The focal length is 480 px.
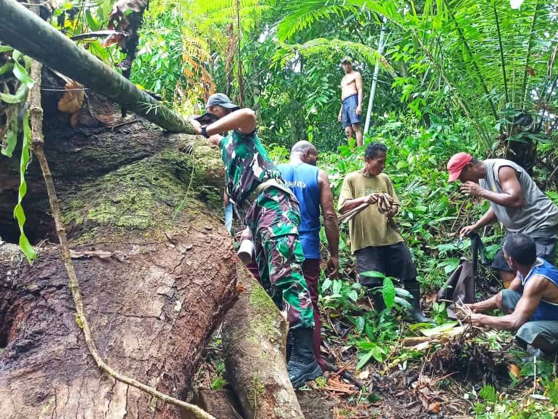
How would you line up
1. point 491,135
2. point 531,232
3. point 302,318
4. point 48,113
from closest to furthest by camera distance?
point 48,113 < point 302,318 < point 531,232 < point 491,135

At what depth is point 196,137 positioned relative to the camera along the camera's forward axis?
2.52 meters

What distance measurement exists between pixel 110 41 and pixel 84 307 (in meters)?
1.48

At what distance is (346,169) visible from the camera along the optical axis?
663cm

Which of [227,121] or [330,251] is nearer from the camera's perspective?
[227,121]

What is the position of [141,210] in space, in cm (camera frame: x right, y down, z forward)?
(-57, 1, 205)

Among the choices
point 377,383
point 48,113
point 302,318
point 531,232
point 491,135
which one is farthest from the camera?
point 491,135

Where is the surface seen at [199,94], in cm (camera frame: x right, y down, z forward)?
(-78, -113, 482)

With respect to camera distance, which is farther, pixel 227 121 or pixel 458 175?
pixel 458 175

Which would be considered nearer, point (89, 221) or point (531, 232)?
point (89, 221)

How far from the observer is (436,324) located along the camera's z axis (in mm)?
4042

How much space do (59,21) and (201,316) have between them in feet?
6.05

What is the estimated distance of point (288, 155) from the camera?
338 inches

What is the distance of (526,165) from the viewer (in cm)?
484

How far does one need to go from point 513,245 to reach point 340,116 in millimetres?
5760

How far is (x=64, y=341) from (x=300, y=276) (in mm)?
1524

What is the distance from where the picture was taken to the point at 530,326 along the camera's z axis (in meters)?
3.26

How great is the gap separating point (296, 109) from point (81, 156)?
354 inches

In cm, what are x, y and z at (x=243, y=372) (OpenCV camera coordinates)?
(-15, 71, 207)

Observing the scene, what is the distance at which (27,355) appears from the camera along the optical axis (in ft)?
4.87

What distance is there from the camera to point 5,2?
132cm

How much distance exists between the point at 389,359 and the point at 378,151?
6.20ft

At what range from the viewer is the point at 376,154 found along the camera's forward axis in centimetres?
448
